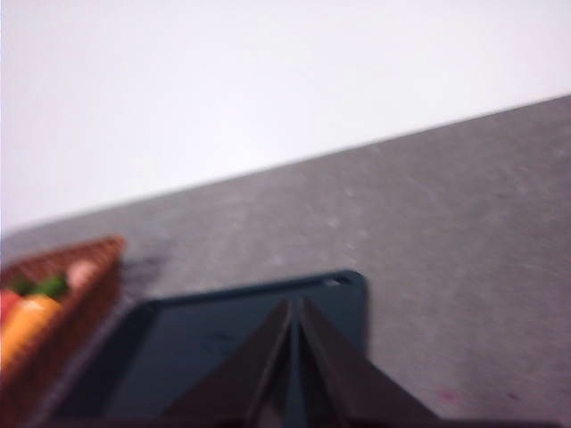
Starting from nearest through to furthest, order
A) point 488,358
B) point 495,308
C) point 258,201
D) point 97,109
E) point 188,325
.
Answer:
point 488,358, point 495,308, point 188,325, point 258,201, point 97,109

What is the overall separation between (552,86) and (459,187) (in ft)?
1.000

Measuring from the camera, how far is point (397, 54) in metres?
0.657

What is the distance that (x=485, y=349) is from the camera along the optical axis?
27.5cm

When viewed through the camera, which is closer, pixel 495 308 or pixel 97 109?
pixel 495 308

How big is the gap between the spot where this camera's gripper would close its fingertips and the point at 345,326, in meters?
0.220

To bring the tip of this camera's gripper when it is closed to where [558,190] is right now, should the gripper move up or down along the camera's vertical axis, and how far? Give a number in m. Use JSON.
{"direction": "up", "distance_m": 0.053}

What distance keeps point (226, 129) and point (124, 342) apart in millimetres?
473

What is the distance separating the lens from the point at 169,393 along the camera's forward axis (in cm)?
32.2

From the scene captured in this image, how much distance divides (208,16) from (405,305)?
584mm

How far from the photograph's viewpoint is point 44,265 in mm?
552

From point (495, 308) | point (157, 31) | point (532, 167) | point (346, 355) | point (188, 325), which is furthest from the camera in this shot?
point (157, 31)

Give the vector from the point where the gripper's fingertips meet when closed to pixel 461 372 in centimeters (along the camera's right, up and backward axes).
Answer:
(11.0, -7.5, -14.1)

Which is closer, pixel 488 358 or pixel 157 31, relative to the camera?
pixel 488 358

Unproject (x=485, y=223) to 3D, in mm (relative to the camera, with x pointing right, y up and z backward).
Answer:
(194, -11, -406)

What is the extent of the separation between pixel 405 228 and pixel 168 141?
54.9 centimetres

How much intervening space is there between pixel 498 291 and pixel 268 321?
0.904 feet

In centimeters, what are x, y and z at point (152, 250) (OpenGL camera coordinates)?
(-21.2, -5.6, -60.9)

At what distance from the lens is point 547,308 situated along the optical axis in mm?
288

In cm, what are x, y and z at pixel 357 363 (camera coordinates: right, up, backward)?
(1.3, -3.0, -8.1)

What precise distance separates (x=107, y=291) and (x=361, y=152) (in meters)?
0.466

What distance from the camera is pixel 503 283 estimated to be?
1.065 ft

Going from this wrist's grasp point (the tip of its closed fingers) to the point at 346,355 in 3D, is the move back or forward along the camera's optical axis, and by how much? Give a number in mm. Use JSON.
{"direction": "back", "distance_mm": 38}

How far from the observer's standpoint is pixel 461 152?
0.584 m

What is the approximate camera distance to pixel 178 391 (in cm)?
32.1

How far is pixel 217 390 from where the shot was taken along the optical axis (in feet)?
0.239

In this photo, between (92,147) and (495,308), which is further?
(92,147)
